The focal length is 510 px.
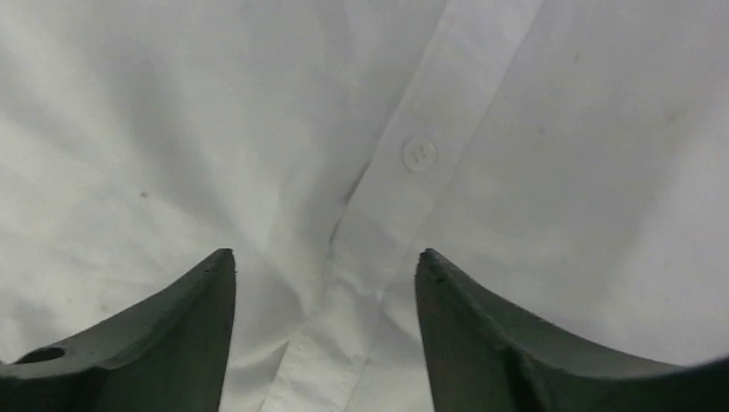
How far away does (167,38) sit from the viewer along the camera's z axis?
0.164 meters

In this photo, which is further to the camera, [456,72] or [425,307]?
[456,72]

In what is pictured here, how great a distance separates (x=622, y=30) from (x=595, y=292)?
0.298ft

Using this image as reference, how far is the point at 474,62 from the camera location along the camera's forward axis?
0.171m

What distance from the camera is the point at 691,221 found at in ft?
0.609

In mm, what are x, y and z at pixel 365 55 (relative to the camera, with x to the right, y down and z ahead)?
(0, -50, 168)

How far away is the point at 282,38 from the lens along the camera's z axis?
16.5cm

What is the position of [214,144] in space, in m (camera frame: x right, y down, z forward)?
(-0.050, -0.021, 0.167)

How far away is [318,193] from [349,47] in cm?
4.9

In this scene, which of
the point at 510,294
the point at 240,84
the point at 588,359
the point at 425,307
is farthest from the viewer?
the point at 510,294

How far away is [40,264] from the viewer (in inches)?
6.91

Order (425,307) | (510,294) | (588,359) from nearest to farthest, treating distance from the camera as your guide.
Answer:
(588,359) → (425,307) → (510,294)

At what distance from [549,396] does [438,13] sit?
0.447 feet

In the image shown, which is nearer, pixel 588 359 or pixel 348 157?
pixel 588 359

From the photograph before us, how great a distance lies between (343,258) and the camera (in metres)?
0.178

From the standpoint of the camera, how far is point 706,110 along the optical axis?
0.585 ft

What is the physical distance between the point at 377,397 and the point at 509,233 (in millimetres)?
78

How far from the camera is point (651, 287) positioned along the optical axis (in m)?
0.190

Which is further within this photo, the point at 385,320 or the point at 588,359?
the point at 385,320

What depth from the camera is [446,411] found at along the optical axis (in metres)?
0.112

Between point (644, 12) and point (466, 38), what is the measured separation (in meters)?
0.058

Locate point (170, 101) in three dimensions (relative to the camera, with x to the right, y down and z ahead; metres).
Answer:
(-0.065, -0.035, 0.166)

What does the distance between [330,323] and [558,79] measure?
0.377ft
